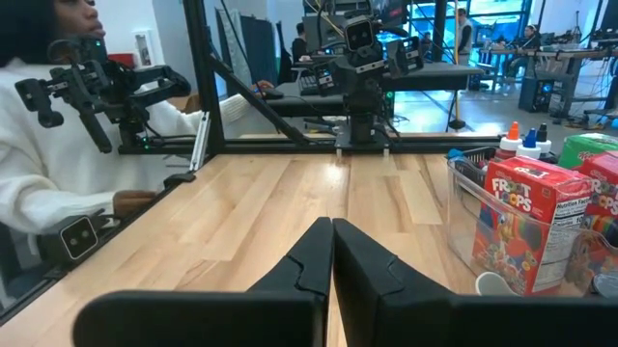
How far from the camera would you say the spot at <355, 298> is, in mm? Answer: Roughly 72 mm.
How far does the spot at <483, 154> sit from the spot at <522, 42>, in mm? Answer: Roughly 5291 mm.
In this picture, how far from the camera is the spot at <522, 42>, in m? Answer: Roughly 4.573 m.
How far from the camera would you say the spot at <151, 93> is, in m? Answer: Roughly 0.845 m.
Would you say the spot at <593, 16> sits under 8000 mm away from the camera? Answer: Yes.
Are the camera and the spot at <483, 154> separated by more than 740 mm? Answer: No.
